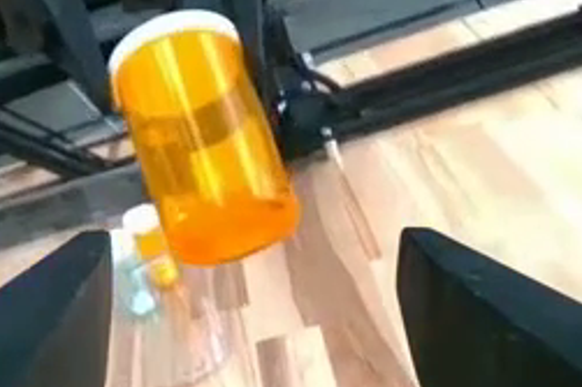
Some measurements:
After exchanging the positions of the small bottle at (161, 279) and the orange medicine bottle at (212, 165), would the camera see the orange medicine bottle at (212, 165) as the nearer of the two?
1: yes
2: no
2: no
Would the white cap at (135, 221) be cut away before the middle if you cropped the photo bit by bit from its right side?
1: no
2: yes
1: no
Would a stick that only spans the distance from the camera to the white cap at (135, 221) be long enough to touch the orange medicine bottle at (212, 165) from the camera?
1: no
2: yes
2: yes
